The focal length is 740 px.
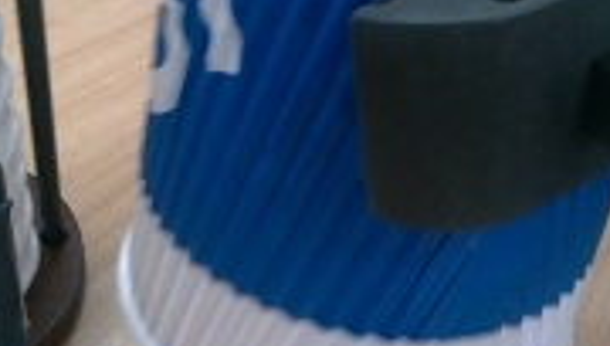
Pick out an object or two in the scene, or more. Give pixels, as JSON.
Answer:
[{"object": "black wire holder", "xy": [28, 22]}]

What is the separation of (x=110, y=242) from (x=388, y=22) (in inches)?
8.30

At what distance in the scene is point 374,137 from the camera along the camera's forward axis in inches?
2.57

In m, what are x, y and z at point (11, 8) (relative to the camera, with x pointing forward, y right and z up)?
(0.364, -0.143, 0.080)

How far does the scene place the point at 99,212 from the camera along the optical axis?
26.4 cm

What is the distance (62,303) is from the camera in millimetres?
217

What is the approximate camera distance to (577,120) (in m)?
0.066

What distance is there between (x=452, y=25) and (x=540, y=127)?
1.4 cm

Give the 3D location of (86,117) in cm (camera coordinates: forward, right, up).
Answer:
(30.5, -9.0, 2.3)

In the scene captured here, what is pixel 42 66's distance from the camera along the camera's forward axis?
0.195 m

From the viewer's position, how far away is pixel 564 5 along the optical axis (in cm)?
5.8

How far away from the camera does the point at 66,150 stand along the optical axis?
0.286m

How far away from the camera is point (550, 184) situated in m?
0.069
